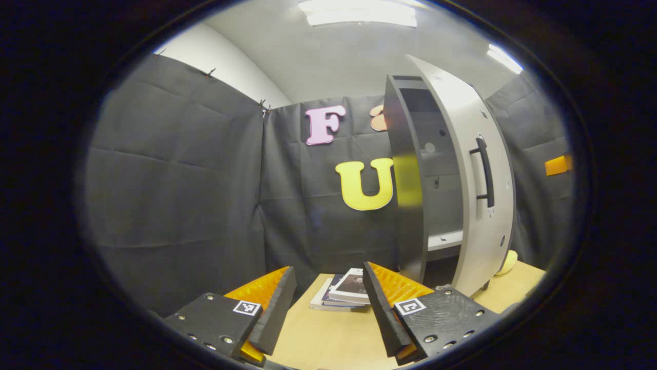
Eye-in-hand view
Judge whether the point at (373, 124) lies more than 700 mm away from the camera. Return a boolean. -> False
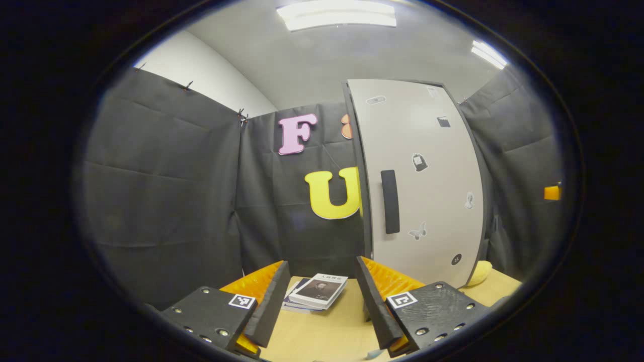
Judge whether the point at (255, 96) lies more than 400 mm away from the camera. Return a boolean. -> True
